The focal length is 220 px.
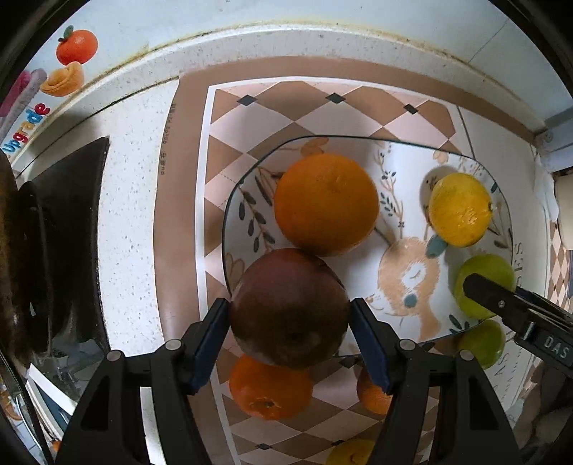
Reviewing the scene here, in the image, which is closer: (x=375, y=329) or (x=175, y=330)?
(x=375, y=329)

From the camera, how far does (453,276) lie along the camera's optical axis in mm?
157

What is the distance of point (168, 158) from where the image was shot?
16.9 centimetres

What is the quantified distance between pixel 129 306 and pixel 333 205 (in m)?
0.20

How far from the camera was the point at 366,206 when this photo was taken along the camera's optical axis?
11.5 cm

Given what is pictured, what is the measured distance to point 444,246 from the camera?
0.521ft

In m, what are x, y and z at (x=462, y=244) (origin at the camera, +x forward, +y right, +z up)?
(0.128, 0.134, -0.001)

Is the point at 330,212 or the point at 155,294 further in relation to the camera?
the point at 155,294

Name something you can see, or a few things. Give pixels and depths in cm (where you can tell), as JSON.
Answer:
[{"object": "patterned plate", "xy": [404, 171], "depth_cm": 15.5}, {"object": "checkered mat", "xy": [250, 125], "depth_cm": 17.0}, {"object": "wall", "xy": [250, 14]}, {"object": "yellow citrus", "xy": [460, 209], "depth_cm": 11.7}, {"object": "dark pan", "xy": [53, 250]}, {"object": "dark red-brown fruit", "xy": [290, 322], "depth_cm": 8.5}]

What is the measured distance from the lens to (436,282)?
0.16 m

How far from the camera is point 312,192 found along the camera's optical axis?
112 millimetres

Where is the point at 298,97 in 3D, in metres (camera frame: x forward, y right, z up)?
(0.170, 0.010, 0.134)

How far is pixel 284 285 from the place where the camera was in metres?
0.09

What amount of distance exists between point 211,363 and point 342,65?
0.878 ft

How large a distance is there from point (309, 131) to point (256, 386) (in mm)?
199

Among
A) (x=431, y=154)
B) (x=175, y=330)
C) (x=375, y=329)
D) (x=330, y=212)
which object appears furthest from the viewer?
(x=175, y=330)

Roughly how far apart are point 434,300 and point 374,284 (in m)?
0.06

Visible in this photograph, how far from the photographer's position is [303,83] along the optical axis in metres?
0.17
